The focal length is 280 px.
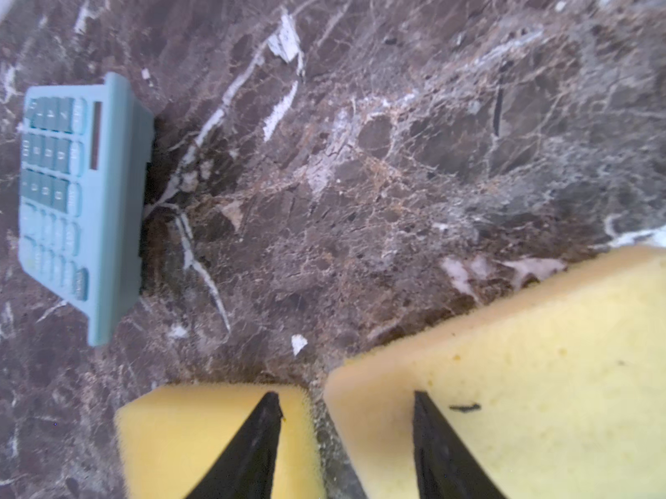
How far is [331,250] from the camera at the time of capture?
13.7 centimetres

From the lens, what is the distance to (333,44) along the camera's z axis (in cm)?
13.0

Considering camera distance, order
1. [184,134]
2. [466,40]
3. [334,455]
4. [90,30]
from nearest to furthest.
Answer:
[466,40], [334,455], [184,134], [90,30]

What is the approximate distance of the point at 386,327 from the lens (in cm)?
13.0

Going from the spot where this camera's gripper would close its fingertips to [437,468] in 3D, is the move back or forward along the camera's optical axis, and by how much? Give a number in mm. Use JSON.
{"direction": "back", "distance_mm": 23}

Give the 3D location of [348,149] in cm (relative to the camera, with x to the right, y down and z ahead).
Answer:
(0.7, -4.4, 13.1)

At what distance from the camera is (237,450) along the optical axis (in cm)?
6.9

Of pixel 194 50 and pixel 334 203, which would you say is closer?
pixel 334 203

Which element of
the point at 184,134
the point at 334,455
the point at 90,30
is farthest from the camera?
the point at 90,30

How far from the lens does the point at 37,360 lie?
234 millimetres

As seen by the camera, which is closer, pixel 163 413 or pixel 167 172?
pixel 163 413

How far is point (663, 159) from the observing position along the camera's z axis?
0.090 meters

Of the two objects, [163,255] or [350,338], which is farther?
[163,255]

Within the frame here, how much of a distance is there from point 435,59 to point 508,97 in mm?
33

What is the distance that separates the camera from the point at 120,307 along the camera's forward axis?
0.523ft

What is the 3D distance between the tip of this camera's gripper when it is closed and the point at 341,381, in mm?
13

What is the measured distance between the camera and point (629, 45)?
0.092 meters

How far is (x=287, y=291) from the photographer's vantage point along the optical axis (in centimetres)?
14.8

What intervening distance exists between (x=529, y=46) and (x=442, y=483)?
139 mm

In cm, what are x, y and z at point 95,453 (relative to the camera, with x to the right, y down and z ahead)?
(-17.6, 14.2, 21.6)

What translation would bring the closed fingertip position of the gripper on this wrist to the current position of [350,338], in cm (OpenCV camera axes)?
(0.4, -1.0, 4.1)

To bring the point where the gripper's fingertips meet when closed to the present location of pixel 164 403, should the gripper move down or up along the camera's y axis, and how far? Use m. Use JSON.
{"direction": "down", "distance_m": 0.027}

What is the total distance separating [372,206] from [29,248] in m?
0.232

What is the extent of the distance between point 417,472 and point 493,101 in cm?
12.9

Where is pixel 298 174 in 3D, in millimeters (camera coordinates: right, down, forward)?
(-17, -35, 141)

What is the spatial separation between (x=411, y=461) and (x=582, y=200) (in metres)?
0.108

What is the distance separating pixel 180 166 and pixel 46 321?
175 millimetres
